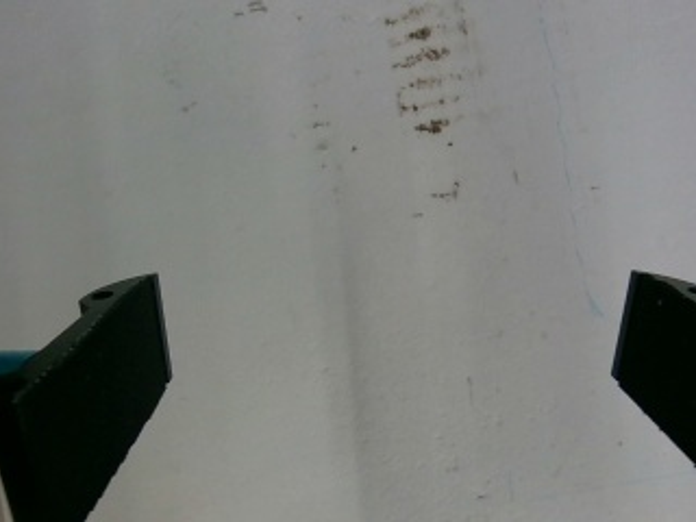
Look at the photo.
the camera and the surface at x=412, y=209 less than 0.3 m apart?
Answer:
Yes
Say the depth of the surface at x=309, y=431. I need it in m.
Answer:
It's about 0.231 m away.
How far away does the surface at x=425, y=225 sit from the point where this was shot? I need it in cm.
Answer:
Its depth is about 23.1 cm.
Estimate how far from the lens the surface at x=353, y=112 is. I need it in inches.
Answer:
About 9.0 in.
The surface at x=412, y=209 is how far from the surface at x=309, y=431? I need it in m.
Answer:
It's about 0.119 m.
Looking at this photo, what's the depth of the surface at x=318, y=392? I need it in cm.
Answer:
The surface at x=318, y=392 sits about 23.1 cm away.
